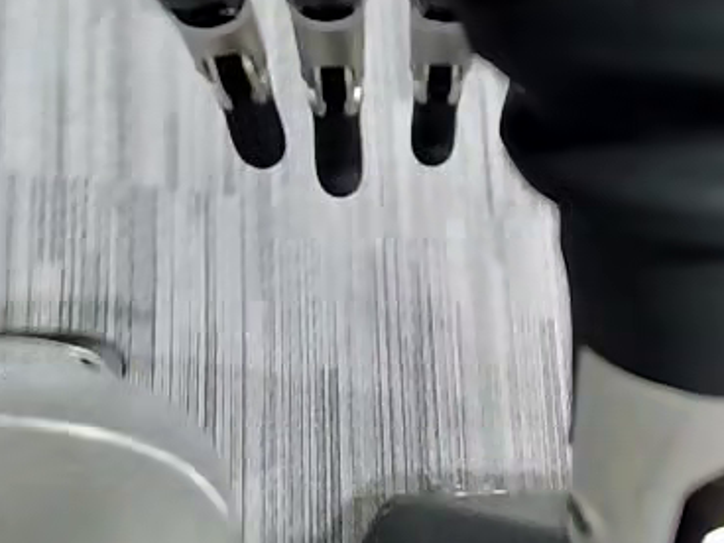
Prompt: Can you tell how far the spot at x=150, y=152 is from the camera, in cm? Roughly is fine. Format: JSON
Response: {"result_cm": 57}

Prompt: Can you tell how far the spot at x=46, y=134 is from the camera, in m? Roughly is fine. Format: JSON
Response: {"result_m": 0.54}

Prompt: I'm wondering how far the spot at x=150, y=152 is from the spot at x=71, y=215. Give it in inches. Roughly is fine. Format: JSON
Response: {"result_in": 4}

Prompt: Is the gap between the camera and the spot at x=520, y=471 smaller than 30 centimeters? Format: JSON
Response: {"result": false}

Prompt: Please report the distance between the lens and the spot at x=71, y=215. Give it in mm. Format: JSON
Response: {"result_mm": 539}

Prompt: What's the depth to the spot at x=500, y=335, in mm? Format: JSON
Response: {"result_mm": 704}

